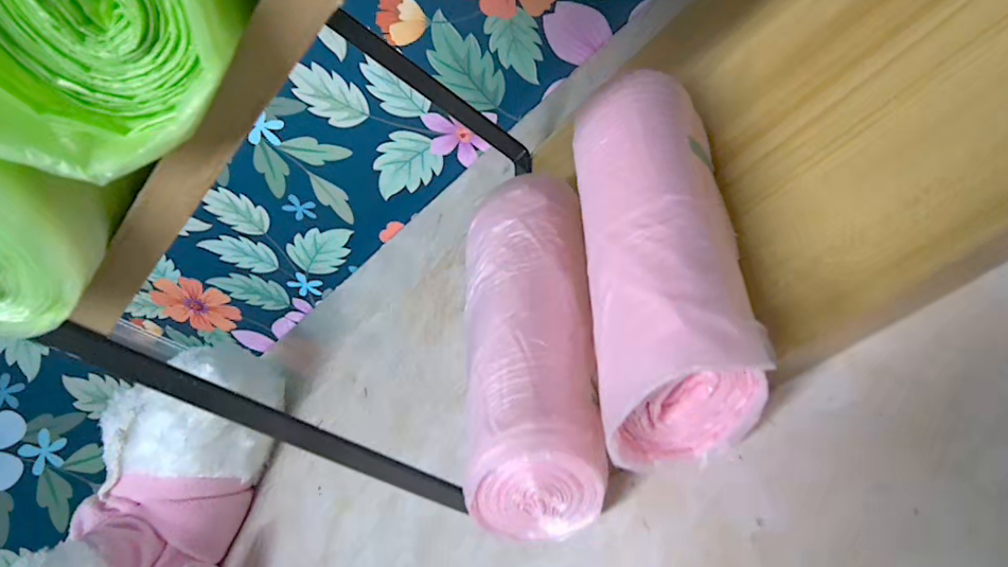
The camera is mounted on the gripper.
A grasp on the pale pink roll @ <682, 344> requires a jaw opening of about 4.5 cm.
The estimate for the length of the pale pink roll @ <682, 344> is 13.2 cm.
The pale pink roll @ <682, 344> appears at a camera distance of 18.7 cm.
